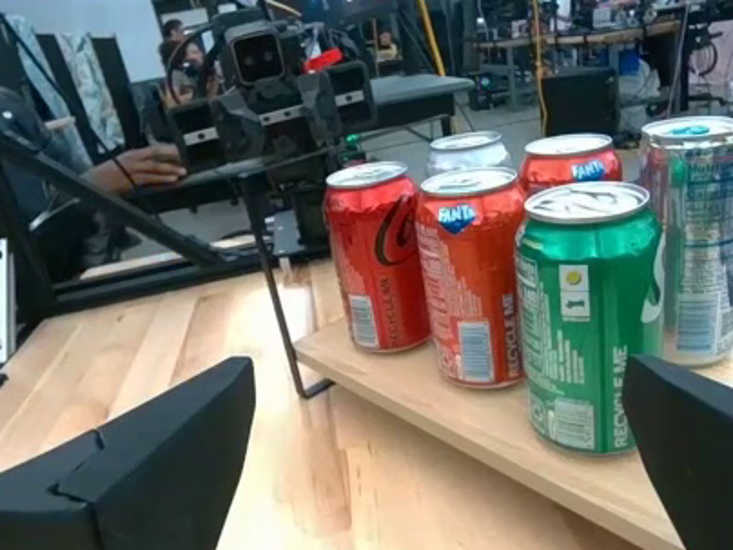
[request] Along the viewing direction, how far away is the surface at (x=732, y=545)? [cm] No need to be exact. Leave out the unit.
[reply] 8
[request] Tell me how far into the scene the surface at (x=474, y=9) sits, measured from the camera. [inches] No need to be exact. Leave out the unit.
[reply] 164
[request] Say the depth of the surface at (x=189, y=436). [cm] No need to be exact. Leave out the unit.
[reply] 8
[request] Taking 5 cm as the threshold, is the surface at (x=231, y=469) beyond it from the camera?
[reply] Yes
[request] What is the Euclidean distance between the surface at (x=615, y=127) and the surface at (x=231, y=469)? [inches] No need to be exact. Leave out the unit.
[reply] 165
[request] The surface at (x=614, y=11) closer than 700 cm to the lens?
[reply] Yes
